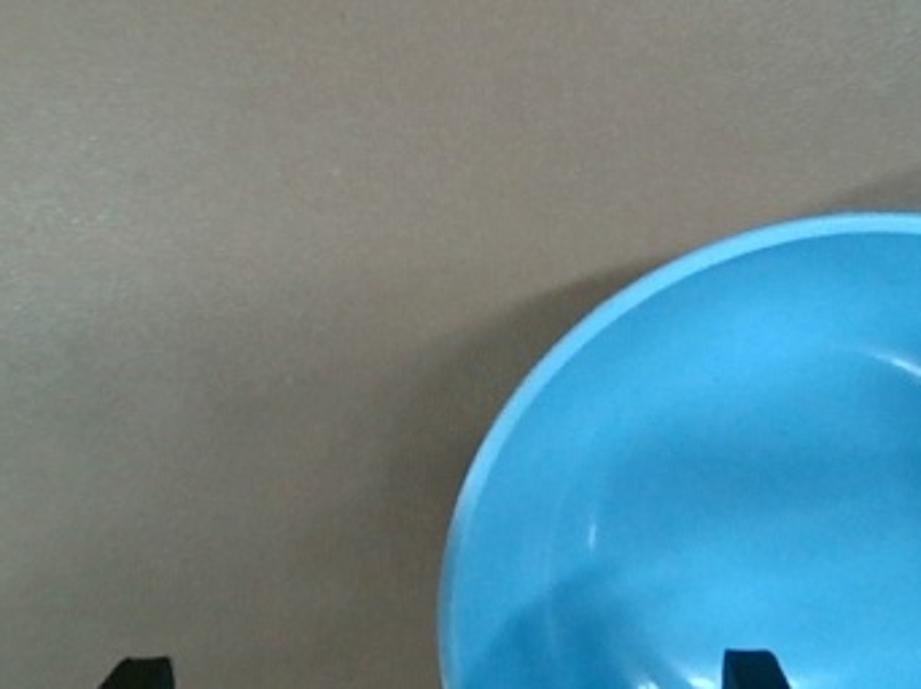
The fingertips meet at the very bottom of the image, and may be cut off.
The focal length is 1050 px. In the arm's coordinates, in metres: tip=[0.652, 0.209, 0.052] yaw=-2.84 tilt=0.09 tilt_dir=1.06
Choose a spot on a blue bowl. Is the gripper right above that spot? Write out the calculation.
Blue bowl: at (876, 563)
Spot straight below the gripper: (451, 685)
Offset right in the picture ≈ 0.076 m
Offset up in the picture ≈ 0.003 m
Picture right, in the arm's axes = (cos(yaw), sin(yaw)) = (cos(-2.84), sin(-2.84)) = (-0.955, -0.297)
Picture up, in the arm's axes = (-sin(yaw), cos(yaw)) = (0.297, -0.955)
Move = offset right × picture right + offset up × picture up = 0.076 × (-0.955, -0.297) + 0.003 × (0.297, -0.955) = (-0.072, -0.025) m
Target = tip + move = (0.652, 0.209) + (-0.072, -0.025) = (0.580, 0.184) m
Distance to move = √((-0.072)² + (-0.025)²) = 0.076 m
Lined up (within 0.02 m)? 0.076 ≥ 0.02, so no
